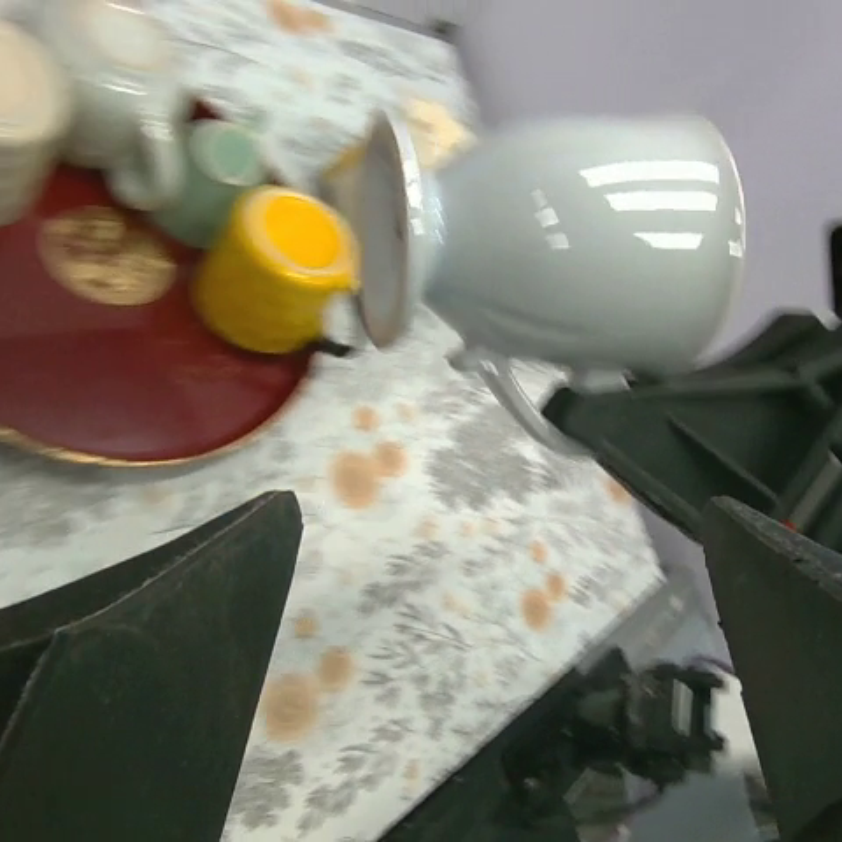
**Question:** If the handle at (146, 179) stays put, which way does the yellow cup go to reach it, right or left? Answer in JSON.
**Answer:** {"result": "left"}

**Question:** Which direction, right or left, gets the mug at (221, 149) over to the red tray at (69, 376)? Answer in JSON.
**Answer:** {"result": "left"}

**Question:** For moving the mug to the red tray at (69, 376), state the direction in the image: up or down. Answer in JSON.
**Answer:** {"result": "down"}

